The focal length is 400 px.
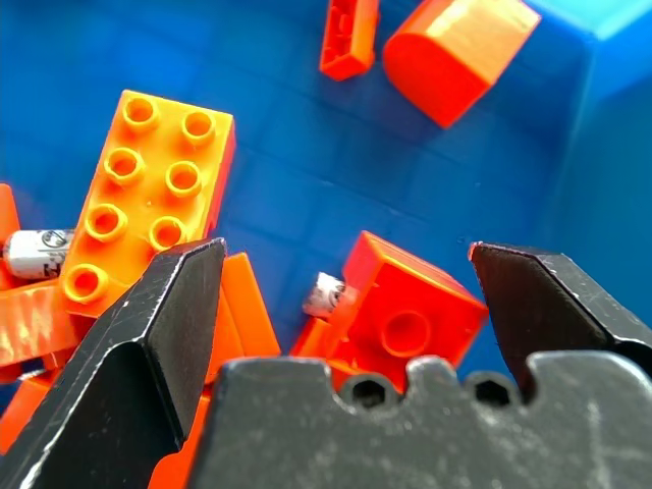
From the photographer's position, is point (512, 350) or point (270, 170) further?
point (270, 170)

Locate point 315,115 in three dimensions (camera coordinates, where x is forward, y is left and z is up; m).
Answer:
(0.137, 0.002, 0.044)

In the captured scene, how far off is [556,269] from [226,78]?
0.11m

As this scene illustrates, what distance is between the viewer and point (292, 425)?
0.05 m

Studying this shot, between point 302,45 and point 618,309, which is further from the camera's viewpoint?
point 302,45

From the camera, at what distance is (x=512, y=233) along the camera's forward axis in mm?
147

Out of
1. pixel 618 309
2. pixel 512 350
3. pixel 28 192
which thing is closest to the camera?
pixel 618 309

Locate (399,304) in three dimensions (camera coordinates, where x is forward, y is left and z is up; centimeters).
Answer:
(10.3, -2.0, -1.5)

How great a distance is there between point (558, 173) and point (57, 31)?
18.1cm

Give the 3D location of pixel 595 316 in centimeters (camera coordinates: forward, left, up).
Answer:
(6.3, -4.3, -1.1)

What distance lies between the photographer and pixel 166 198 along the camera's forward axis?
4.08 inches

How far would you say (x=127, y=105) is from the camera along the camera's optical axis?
0.340ft

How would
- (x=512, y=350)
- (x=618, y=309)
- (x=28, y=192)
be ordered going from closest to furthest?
(x=618, y=309)
(x=512, y=350)
(x=28, y=192)

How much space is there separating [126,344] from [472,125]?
0.14 m

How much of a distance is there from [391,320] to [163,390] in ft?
0.19

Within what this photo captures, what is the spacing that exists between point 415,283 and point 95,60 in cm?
11.9

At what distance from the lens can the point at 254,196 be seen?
12.9 cm

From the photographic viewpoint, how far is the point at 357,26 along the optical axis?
0.425ft

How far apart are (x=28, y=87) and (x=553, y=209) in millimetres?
182

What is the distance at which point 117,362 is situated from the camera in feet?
0.19

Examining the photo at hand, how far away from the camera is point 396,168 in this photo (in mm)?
140

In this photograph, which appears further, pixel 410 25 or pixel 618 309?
pixel 410 25

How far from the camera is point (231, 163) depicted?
130 millimetres
